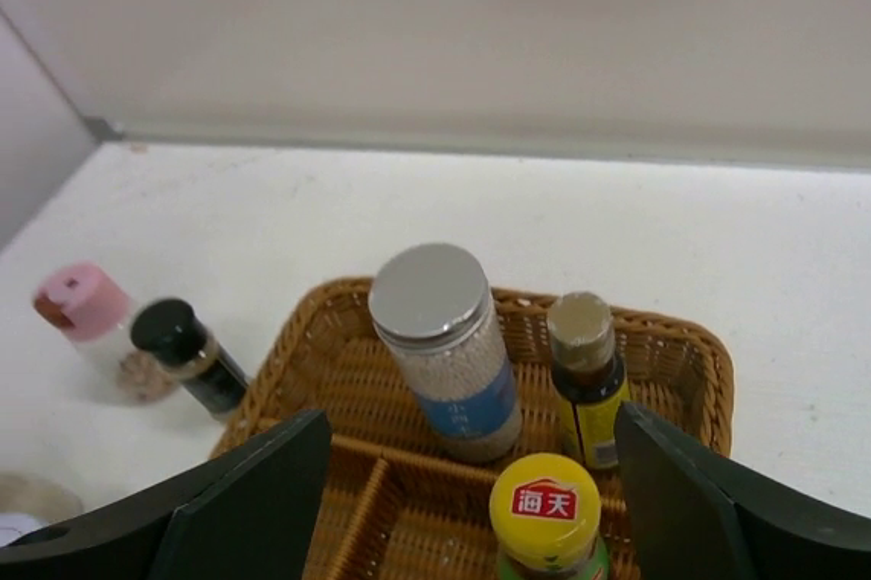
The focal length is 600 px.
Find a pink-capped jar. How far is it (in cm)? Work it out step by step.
Location: (80, 298)
Edge pixels: (53, 275), (170, 391)
Size in pixels = √((170 - 53)² + (391 - 275)²) = 165 px
Real size ≈ 11.5 cm
Distance from the camera = focal length × real size / size in pixels = 600 × 11.5 / 165 = 41.8 cm
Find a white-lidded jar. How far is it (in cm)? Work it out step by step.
Location: (432, 306)
Edge pixels: (401, 371), (501, 337)
Size in pixels = √((501 - 401)² + (371 - 337)²) = 106 px
Real size ≈ 5.3 cm
Distance from the camera = focal length × real size / size in pixels = 600 × 5.3 / 106 = 30.0 cm
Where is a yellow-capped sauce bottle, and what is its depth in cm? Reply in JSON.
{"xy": [554, 571], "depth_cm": 18.3}
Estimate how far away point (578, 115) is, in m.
0.582
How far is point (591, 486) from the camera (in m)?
0.180
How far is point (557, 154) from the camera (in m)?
0.610
